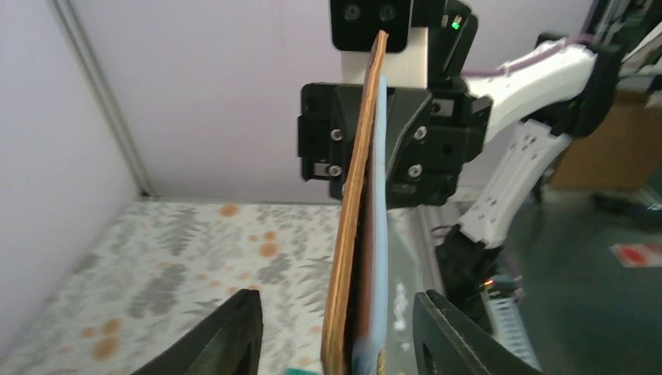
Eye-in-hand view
the surface at (121, 258) depth (from camera): 71.5 cm
est. distance the surface at (257, 96) to the surface at (36, 43): 39.6 cm
depth at the surface at (257, 96): 75.2 cm
